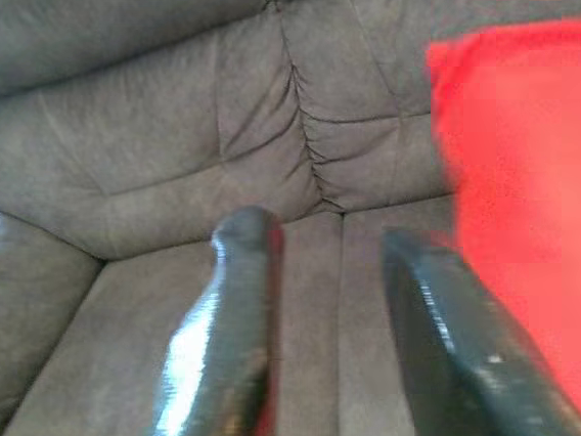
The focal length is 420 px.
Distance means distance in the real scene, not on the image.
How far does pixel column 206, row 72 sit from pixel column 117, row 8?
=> about 5.5 in
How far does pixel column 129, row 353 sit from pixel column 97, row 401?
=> about 2.7 in
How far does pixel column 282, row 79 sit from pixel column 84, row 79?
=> about 12.3 in
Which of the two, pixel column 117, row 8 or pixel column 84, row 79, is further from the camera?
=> pixel column 84, row 79
